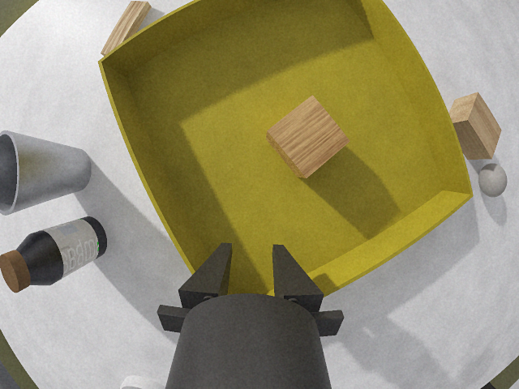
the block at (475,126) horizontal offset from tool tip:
right by 21.4 cm
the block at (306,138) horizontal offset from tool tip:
right by 3.6 cm
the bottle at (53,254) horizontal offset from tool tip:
left by 15.4 cm
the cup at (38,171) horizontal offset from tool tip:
left by 16.0 cm
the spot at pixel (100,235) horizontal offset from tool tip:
left by 15.3 cm
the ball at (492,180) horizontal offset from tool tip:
right by 25.9 cm
